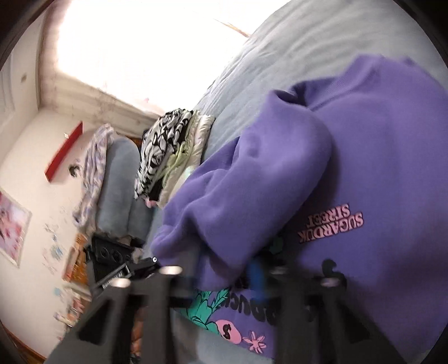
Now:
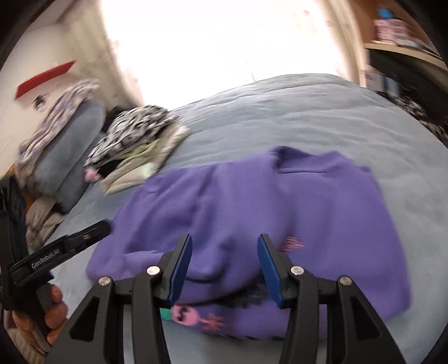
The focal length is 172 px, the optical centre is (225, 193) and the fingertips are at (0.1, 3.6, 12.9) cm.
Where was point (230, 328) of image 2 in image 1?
[272, 349]
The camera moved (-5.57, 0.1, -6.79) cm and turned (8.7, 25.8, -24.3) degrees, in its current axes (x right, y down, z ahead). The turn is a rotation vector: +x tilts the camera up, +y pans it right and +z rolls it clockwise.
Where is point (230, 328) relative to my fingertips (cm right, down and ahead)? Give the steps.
Match in image 1: (272, 349)
Lens distortion: too large to triangulate
Depth by eye ≈ 12.9 cm
Right of the camera ≈ 0.6 cm
Down from the camera ≈ 13.1 cm
Offset = (right, down, depth) − fingertips = (0.6, 13.1, 12.9) − (0.1, 3.6, 12.9) = (0.5, 9.5, 0.0) cm
If I closed now, would that point be between the fingertips? no
